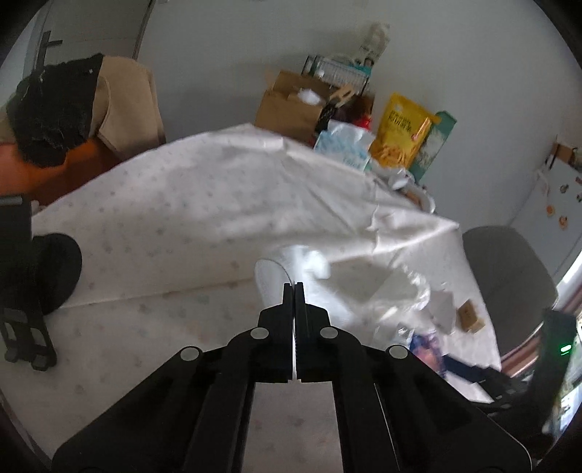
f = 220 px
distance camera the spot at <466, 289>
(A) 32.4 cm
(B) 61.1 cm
(A) 32.4 cm
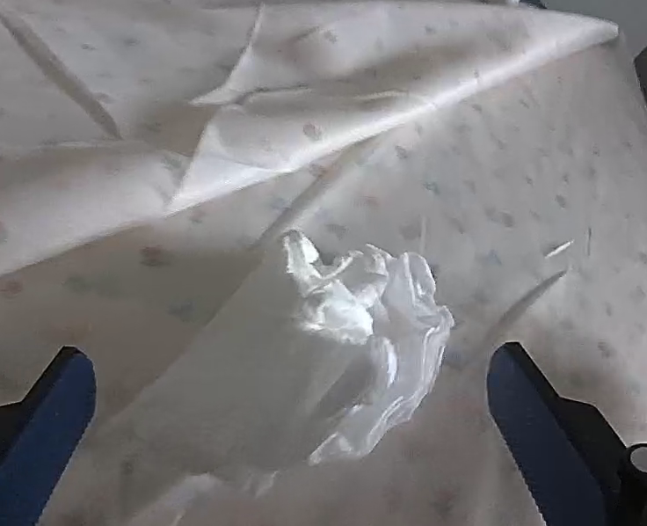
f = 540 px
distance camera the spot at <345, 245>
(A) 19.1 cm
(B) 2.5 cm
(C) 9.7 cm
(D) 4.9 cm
(A) 19.1 cm
